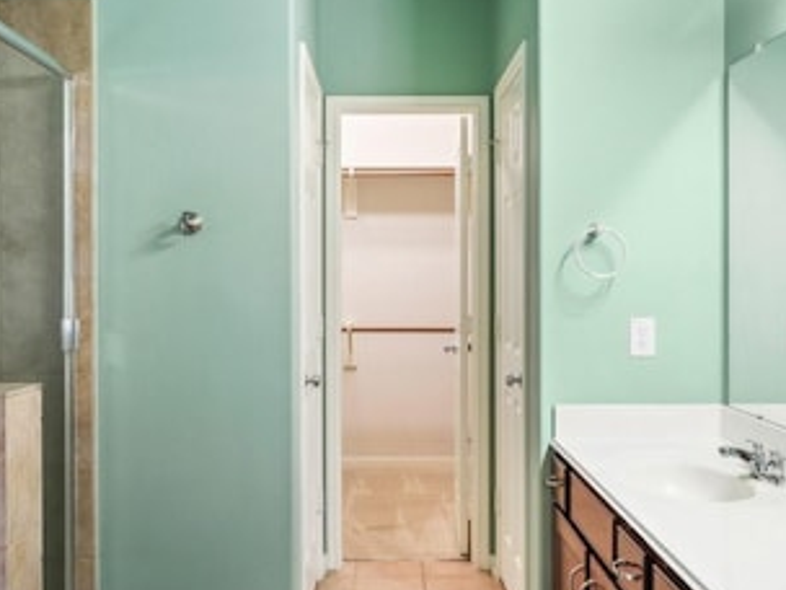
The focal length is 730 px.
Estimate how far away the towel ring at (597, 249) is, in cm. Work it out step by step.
Opposite edges: (616, 231), (584, 276)
Actual span ≈ 17.0 cm
Span in pixels = √((616 − 584)² + (276 − 231)²) = 55 px
Depth = focal length × actual span ÷ span in pixels = 730 × 17.0 ÷ 55 = 225.6 cm
